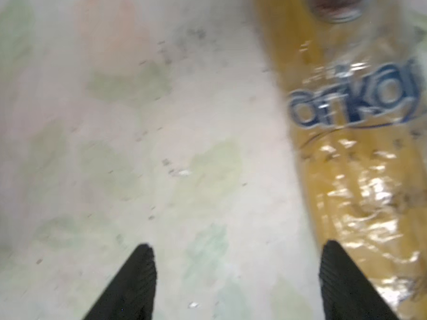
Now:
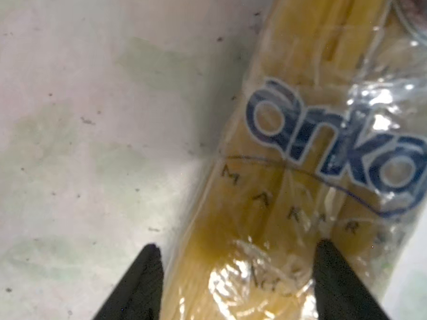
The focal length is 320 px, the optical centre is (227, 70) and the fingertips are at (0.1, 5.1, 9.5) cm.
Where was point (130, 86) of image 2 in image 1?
[95, 102]
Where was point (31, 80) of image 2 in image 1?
[37, 109]
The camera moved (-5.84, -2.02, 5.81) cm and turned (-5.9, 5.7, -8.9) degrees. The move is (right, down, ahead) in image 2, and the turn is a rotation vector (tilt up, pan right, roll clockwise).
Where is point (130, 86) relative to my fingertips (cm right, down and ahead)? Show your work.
Same point in image 1: (95, 102)
Lens distortion: small
Corrected for the turn = (95, 102) rotated by (5.9, -5.7, 8.9) degrees = (55, 46)
Parallax in x = 55 - 130 = -75 px
Pixels from centre = 55 - 227 = -172 px
Depth = (focal length * move right - pixels from centre * move ahead) / parallax = (320 * (-5.84) - (-172) * 5.81) / (-75) = (-1868.8 - (-999.32)) / (-75) = -869.48 / (-75) = 11.6 cm
Right of the camera = (x - centre x) * depth / focal length = (130 - 227) * 11.6 / 320 = -3.5 cm
Down from the camera = (y - centre y) * depth / focal length = (86 - 70) * 11.6 / 320 = 0.6 cm
From the fingertips = (right, down, depth) - fingertips = (-3.5, 0.6, 11.6) - (0.1, 5.1, 9.5) = (-3.6, -4.5, 2.1) cm
Between the fingers? no
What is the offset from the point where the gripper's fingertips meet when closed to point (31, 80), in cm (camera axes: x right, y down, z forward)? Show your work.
Same point in image 1: (37, 109)
Lens distortion: small
Corrected for the turn = (37, 109) rotated by (5.9, -5.7, 8.9) degrees = (-10, 43)
Parallax in x = -10 - 31 = -41 px
Pixels from centre = -10 - 227 = -237 px
Depth = (focal length * move right - pixels from centre * move ahead) / parallax = (320 * (-5.84) - (-237) * 5.81) / (-41) = (-1868.8 - (-1376.97)) / (-41) = -491.83 / (-41) = 12.0 cm
Right of the camera = (x - centre x) * depth / focal length = (31 - 227) * 12.0 / 320 = -7.3 cm
Down from the camera = (y - centre y) * depth / focal length = (80 - 70) * 12.0 / 320 = 0.4 cm
From the fingertips = (right, down, depth) - fingertips = (-7.3, 0.4, 12.0) - (0.1, 5.1, 9.5) = (-7.4, -4.7, 2.5) cm
Between the fingers? no
